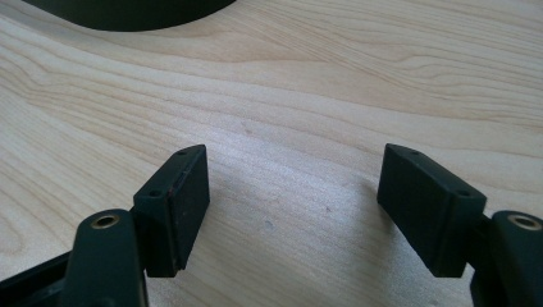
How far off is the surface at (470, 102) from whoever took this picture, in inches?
The surface at (470, 102) sits about 5.0 in away.
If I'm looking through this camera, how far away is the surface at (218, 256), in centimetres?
Close to 9.6 cm.
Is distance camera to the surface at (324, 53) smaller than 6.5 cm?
no
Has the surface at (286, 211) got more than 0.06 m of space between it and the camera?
yes
